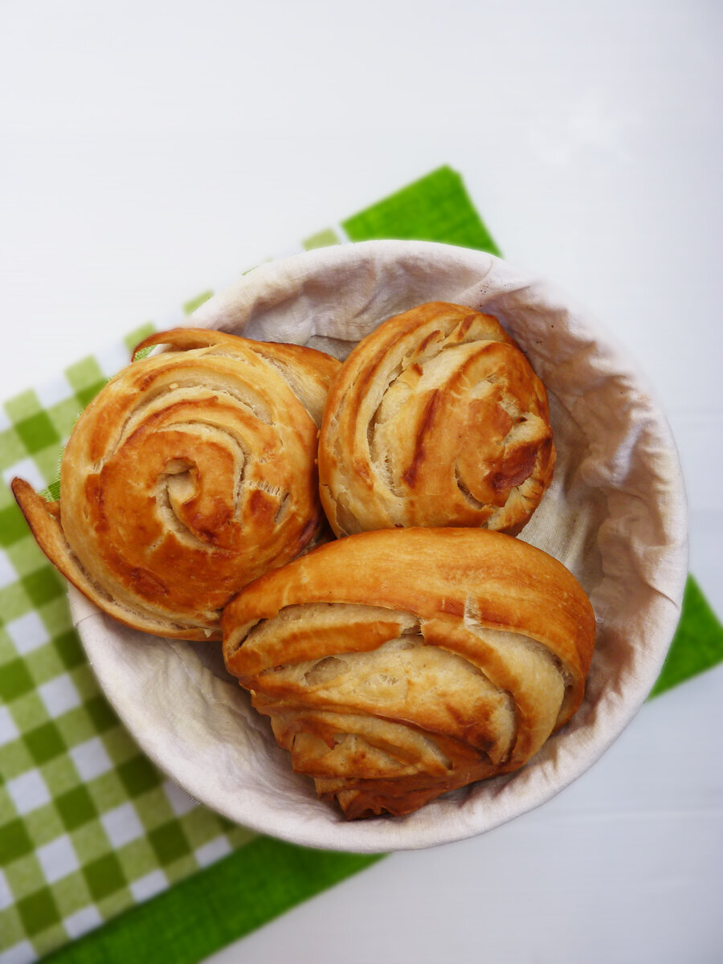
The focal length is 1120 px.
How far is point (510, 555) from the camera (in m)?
0.385
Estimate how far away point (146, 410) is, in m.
0.396
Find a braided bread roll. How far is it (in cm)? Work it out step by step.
Location: (413, 661)
Opposite edges: (239, 679), (592, 641)
Size in the image = √((592 - 239)² + (679 - 641)²) = 355 px
Real size ≈ 12.0 cm
Distance = focal length · real size / size in the image = 1120 · 12.0 / 355 = 37.9 cm
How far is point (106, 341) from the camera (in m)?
0.505
